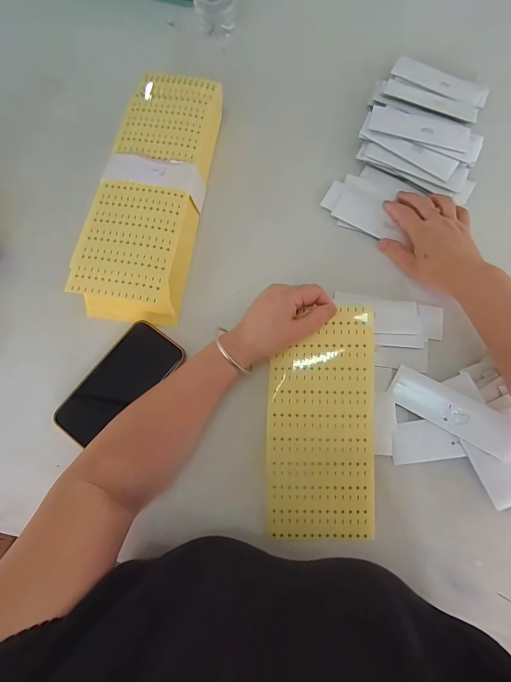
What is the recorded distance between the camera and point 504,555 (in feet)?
1.17

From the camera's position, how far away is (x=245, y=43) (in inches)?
22.27

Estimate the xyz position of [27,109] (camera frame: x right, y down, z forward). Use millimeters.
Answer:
(-326, -331, 490)

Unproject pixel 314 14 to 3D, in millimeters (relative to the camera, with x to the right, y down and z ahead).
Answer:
(100, -559, 586)

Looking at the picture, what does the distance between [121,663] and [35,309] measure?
0.42 meters

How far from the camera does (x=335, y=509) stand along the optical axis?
361 mm

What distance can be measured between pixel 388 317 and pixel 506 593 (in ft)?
1.01

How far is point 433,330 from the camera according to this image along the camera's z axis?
0.42 m

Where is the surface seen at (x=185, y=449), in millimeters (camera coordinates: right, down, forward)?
(-74, 115, 363)

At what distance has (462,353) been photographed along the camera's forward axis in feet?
1.35

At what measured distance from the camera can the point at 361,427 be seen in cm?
36.5

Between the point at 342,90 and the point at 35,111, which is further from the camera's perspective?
the point at 342,90

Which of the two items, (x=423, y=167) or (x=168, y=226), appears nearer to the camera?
(x=168, y=226)

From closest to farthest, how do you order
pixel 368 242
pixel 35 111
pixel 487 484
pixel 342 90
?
pixel 487 484 → pixel 368 242 → pixel 35 111 → pixel 342 90

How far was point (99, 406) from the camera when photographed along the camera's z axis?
39.5 cm

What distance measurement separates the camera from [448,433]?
376mm

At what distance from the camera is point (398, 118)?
480mm

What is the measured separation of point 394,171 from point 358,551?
0.48m

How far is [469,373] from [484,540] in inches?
6.93

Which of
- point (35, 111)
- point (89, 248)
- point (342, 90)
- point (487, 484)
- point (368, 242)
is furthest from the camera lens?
point (342, 90)

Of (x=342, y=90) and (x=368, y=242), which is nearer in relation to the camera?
(x=368, y=242)

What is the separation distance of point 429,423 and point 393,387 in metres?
0.05

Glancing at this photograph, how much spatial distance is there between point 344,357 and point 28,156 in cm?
52.9
